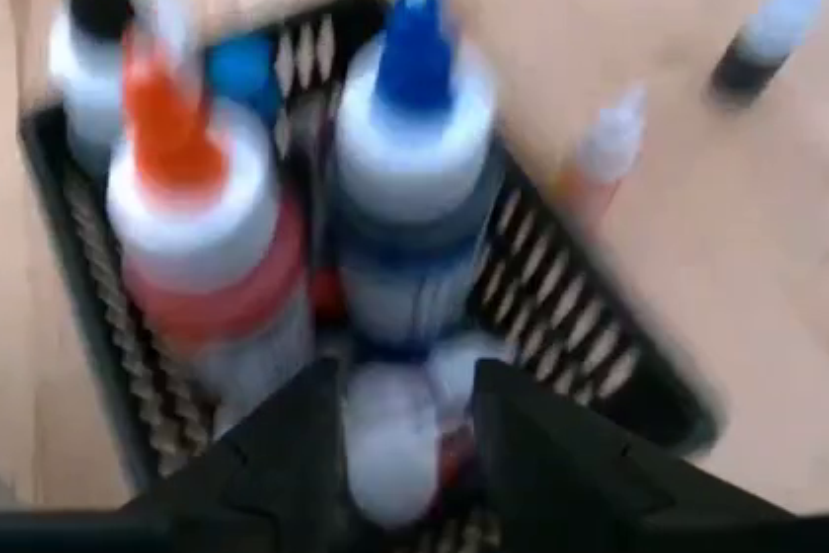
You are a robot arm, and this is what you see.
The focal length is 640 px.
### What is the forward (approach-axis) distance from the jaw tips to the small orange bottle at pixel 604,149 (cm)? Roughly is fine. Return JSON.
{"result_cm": 9}

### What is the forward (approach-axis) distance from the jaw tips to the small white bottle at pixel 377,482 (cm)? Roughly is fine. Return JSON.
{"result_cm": 3}

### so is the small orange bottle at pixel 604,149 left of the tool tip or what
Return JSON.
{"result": false}

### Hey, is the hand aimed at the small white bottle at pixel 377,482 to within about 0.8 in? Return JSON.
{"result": false}

